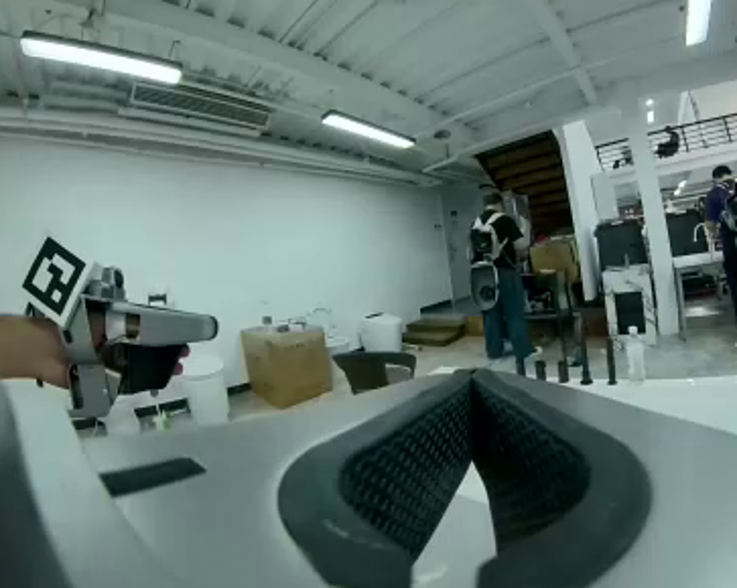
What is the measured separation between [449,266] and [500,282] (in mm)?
2473

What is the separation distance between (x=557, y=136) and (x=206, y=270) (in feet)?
13.193

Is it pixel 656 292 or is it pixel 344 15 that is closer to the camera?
pixel 344 15

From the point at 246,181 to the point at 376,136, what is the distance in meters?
1.446

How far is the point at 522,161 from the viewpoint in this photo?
346.4 centimetres

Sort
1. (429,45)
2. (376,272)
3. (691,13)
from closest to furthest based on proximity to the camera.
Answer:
(691,13) < (429,45) < (376,272)

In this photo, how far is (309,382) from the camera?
2942 millimetres

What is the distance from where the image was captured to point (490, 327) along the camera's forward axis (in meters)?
2.889

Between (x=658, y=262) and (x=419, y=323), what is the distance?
3.134 m

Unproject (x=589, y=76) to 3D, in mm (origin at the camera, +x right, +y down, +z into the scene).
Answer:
(2026, -2073, 1886)

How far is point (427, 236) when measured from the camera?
4.741 m

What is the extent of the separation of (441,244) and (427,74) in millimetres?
3076

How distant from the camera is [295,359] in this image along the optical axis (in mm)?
2854

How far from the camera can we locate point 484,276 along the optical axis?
264.8cm

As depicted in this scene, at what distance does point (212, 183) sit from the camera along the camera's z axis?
2.916m

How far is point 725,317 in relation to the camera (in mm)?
1778

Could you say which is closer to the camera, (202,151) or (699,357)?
(699,357)

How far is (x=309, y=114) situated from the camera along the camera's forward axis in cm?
257.3

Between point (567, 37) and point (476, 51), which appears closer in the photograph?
point (567, 37)

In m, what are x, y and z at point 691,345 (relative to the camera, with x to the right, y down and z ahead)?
(2.599, 0.640, 1.686)

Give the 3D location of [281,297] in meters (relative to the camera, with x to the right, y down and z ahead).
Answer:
(-0.921, 0.046, 3.397)

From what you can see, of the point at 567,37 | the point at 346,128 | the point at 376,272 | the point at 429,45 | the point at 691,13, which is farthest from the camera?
the point at 376,272

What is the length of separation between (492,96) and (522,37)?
94.9cm
